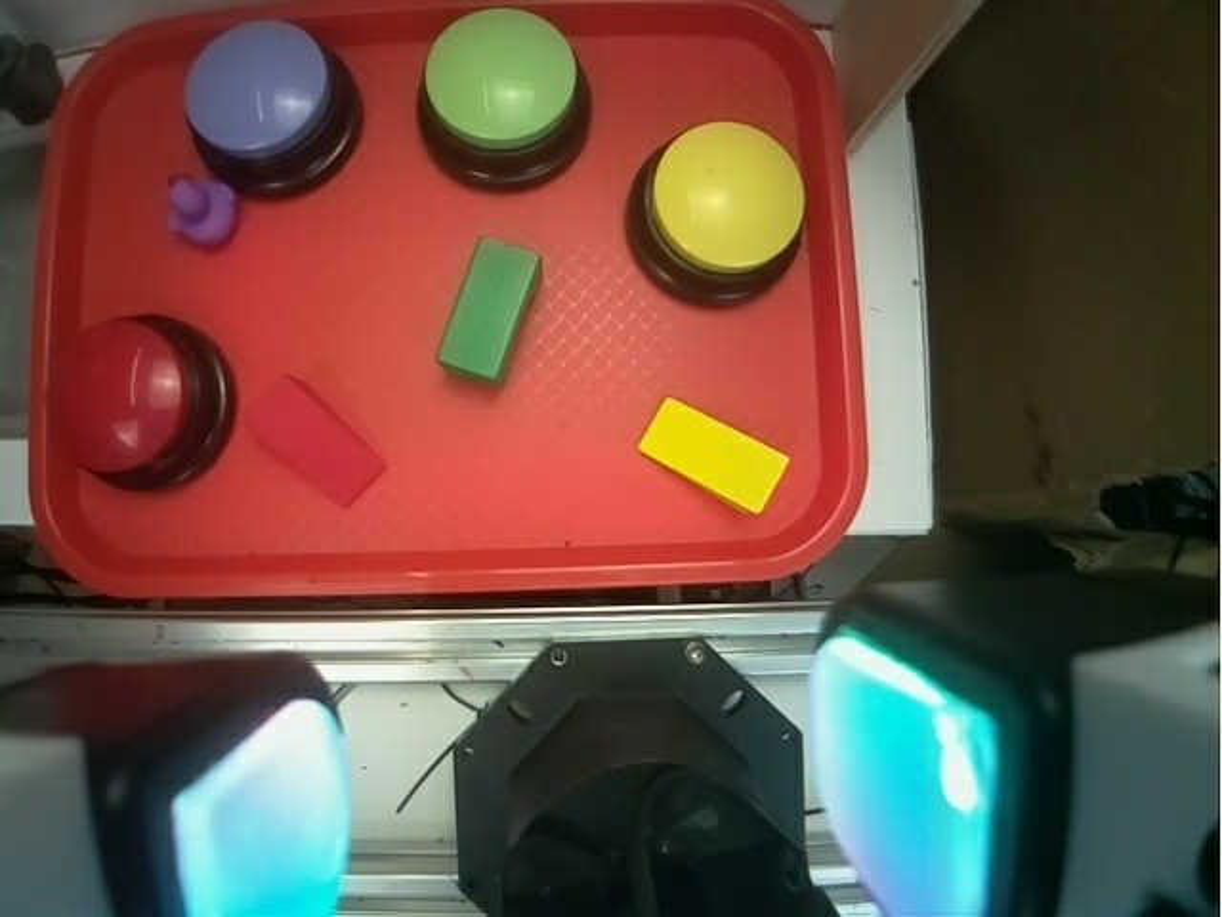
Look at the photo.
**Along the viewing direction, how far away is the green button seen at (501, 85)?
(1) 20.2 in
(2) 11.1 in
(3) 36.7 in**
2

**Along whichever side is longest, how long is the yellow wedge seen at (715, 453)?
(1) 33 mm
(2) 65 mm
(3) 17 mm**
2

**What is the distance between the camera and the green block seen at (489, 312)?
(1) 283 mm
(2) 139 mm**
1

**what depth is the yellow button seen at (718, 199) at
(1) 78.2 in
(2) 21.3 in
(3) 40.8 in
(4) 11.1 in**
4

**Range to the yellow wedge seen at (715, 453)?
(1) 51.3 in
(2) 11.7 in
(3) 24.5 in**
2

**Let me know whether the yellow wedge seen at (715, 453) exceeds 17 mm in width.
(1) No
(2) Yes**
2

